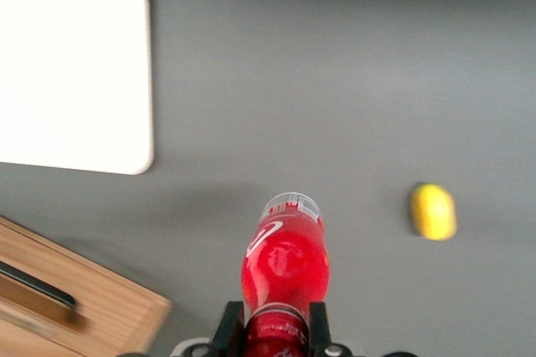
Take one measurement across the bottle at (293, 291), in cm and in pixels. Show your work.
Actual span: about 4.1 cm
Edge pixels: (243, 291), (325, 291)
Span in pixels = 325 - 243 = 82 px
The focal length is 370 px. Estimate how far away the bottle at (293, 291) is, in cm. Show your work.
Distance = focal length * actual span / span in pixels = 370 * 4.1 / 82 = 18.5 cm
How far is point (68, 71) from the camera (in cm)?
50.2
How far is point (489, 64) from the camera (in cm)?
50.4
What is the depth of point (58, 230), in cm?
58.1
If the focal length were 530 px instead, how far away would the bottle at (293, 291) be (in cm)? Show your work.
Distance = focal length * actual span / span in pixels = 530 * 4.1 / 82 = 26.5 cm
